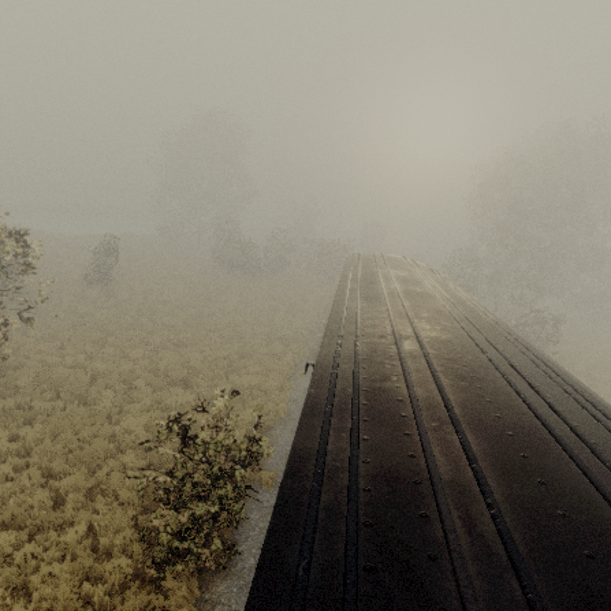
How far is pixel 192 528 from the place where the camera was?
8.00m

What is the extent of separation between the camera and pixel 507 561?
7.38 ft

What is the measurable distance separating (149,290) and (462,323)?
2469cm

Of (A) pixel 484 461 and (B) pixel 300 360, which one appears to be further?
(B) pixel 300 360

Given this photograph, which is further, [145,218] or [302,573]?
[145,218]

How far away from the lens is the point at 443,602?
1.98 metres

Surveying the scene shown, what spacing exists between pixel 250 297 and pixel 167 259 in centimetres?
1472

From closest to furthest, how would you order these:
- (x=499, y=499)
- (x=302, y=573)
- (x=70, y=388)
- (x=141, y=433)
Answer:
(x=302, y=573), (x=499, y=499), (x=141, y=433), (x=70, y=388)

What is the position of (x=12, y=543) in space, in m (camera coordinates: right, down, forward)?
(-5.71, 4.64, 7.75)

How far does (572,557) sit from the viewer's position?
234 centimetres

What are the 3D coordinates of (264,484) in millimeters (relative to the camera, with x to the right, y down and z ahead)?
(-1020, 4378, 10269)

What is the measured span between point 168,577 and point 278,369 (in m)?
11.2

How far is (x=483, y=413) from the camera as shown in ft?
13.2

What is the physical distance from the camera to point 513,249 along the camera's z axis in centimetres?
2983

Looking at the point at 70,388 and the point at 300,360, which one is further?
the point at 300,360

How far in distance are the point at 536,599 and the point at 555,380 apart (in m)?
4.25

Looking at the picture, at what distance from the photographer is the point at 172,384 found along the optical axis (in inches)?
623

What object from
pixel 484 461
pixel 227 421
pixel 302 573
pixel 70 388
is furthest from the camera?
pixel 70 388

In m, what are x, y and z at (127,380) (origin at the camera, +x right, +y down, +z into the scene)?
(-6.48, 2.75, 15.24)

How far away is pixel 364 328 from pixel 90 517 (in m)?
7.29

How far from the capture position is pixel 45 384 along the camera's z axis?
45.0ft

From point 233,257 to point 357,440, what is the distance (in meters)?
34.8
